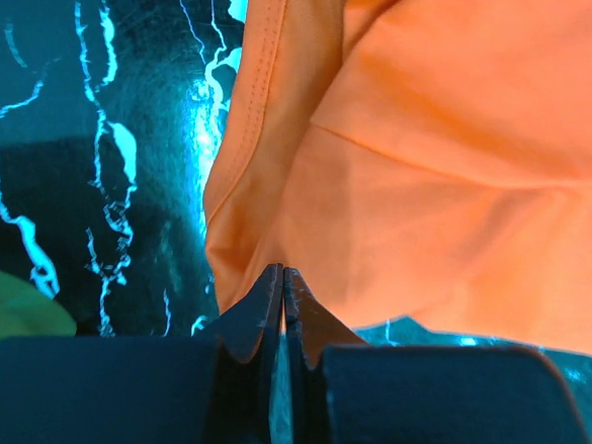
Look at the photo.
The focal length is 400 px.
the spot at column 7, row 321 to the spot at column 348, row 108 depth separation (m) = 0.035
the spot at column 385, row 26 observed depth (m) = 0.138
true distance the spot at column 558, row 298 to the spot at column 385, row 26 (m) = 0.150
front-most of the spot at column 409, row 160, the spot at column 558, row 298 = spot at column 409, row 160
depth reading for the spot at column 190, row 125 (m) = 0.166
the spot at column 409, row 160 / the spot at column 7, row 321 distance (m) = 0.195
the spot at column 49, row 52 depth from viewpoint (m) = 0.153
